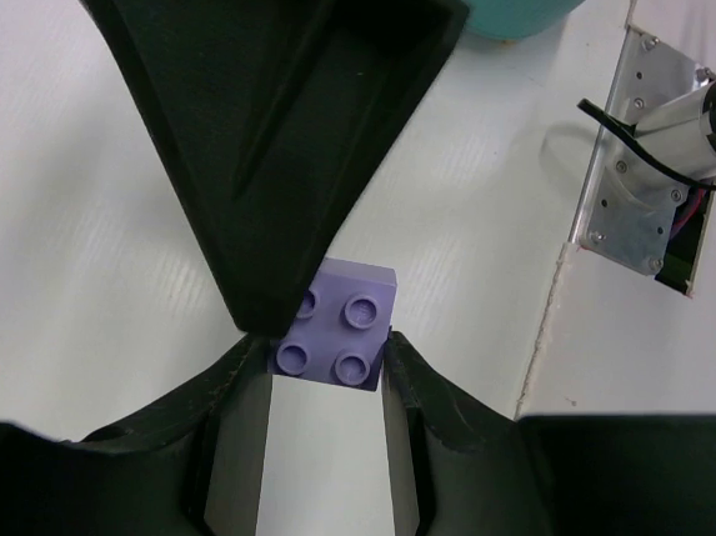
Camera distance of the surface at 124,108 in mm? No need to be exact. Tell me briefly.
Answer:
Close to 317 mm.
What distance is the surface at 460,356 from the camera at in mm? No need to be exact. Tell me briefly.
Answer:
About 367 mm.
What's the as-the-crow-flies distance from the surface at 504,305 to the surface at 580,314 in mm? No need to be exact. Tell me briefly.
Answer:
They're about 68 mm apart.
what is distance of the surface at 510,106 to the camera
Answer in mm. No need to be exact. Tell me briefly.
Answer:
I'd say 398 mm.
Work out whether the surface at 504,305 or the surface at 346,382 is the more distant one. Tell me briefly.
Answer:
The farther one is the surface at 504,305.
How far is the surface at 419,526 from where the picture was taken in mm? No need to be exact. Tell me briefly.
Answer:
72 mm or so.
Depth reading at the surface at 580,314 in mm? No need to be exact. Tell me briefly.
Answer:
395 mm.
Determine the distance from the surface at 124,108 to the surface at 419,526. Answer in mm. No need to be exact. Tell me briefly.
Answer:
They're about 326 mm apart.
